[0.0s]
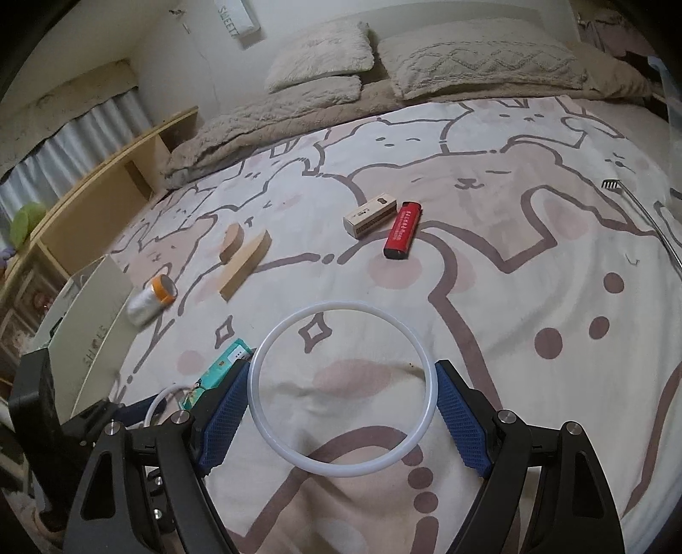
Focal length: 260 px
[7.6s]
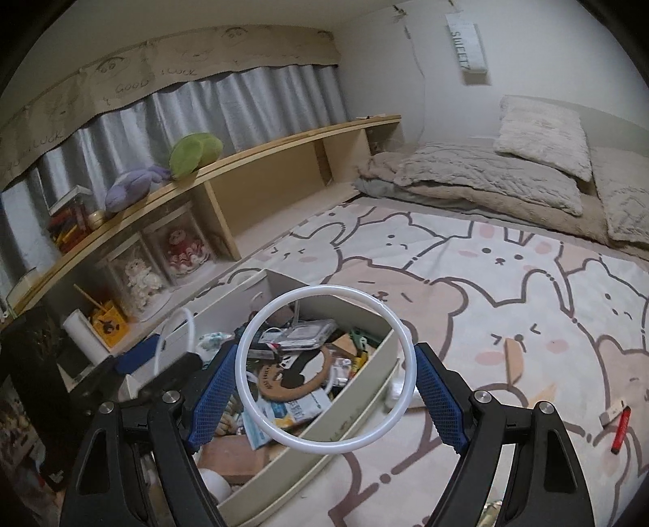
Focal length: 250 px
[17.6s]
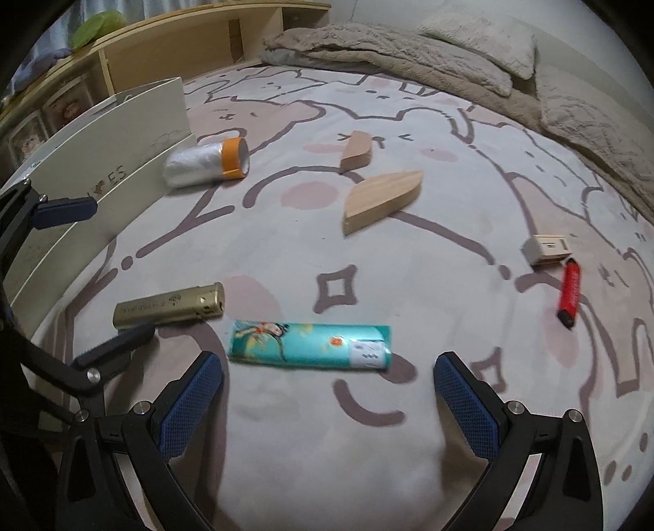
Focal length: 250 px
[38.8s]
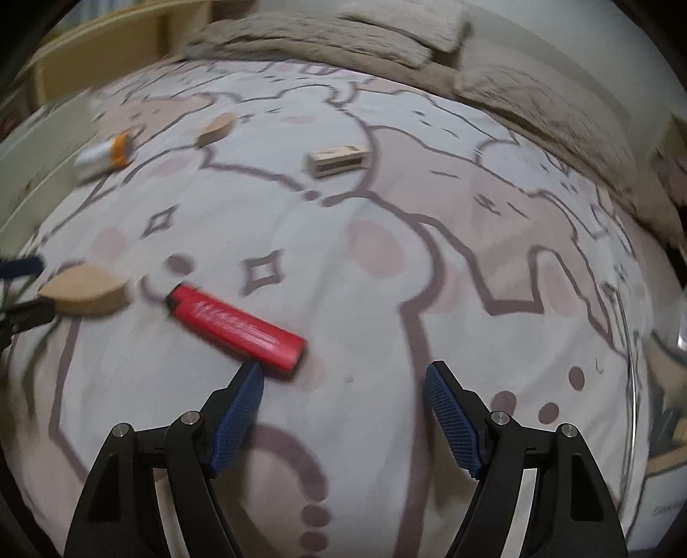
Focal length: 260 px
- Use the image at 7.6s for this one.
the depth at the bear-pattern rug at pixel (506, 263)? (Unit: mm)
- 456 millimetres
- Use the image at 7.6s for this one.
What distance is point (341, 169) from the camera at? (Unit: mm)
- 1101 millimetres
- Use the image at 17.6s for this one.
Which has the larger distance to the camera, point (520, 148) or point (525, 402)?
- Point (520, 148)
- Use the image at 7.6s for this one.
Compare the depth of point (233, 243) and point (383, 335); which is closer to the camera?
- Point (383, 335)
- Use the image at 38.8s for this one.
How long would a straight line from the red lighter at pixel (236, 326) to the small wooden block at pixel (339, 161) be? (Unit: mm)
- 164 millimetres
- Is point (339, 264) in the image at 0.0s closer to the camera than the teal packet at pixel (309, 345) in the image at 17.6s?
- No
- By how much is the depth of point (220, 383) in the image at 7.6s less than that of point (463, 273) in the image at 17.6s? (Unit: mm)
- 63 millimetres
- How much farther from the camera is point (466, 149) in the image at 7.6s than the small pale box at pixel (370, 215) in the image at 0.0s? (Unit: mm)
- 457 millimetres
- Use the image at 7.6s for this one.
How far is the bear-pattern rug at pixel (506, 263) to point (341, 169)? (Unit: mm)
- 873 millimetres
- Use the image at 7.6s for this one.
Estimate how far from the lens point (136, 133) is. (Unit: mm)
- 569 millimetres
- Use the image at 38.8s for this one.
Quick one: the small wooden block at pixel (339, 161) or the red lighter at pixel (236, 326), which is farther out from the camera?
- The small wooden block
